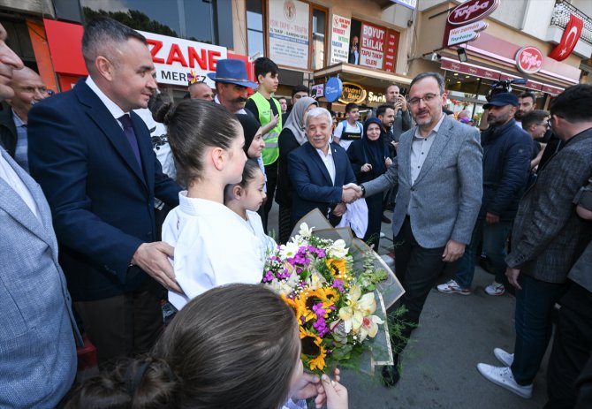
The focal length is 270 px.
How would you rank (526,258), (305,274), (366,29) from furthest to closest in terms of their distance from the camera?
(366,29) > (526,258) > (305,274)

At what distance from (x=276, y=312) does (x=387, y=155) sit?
143 inches

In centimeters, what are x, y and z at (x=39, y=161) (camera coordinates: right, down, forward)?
(-109, -18, 113)

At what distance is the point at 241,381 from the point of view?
639mm

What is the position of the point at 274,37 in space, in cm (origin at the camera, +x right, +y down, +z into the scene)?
(-67, -517, 823)

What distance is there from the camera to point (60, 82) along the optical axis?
5.39 metres

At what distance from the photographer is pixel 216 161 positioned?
3.46ft

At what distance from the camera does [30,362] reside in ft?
2.95

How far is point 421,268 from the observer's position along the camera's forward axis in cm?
199

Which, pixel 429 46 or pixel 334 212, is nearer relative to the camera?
pixel 334 212

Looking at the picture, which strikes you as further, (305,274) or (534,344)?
(534,344)

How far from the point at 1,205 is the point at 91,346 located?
1431 millimetres

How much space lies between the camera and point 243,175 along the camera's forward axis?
1.58m

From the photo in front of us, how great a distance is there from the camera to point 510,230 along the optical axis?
3100 mm

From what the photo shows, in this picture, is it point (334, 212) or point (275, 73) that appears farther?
point (275, 73)

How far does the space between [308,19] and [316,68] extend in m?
1.46

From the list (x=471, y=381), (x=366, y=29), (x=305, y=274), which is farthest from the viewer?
(x=366, y=29)

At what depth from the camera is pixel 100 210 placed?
129 cm

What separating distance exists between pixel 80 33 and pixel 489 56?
46.2 ft

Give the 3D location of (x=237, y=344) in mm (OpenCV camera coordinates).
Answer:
(-143, 339, 645)

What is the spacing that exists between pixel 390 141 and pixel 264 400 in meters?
4.80

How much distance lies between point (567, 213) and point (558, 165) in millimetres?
280

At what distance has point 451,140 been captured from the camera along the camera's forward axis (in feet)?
5.99
